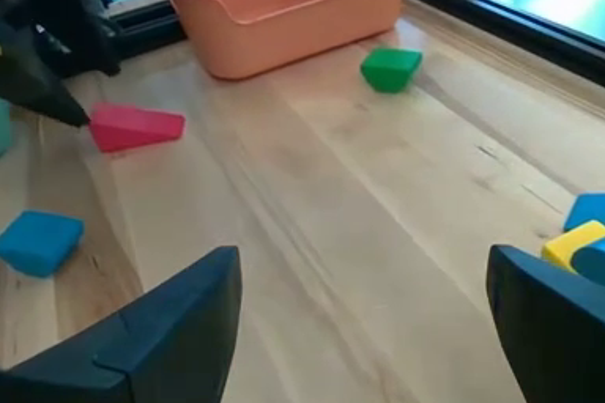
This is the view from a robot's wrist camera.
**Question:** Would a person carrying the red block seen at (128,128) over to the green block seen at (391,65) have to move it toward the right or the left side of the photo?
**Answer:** Right.

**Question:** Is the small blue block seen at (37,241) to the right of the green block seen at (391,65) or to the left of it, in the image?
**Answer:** Left.

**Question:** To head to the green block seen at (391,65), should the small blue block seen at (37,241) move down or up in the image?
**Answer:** Up.

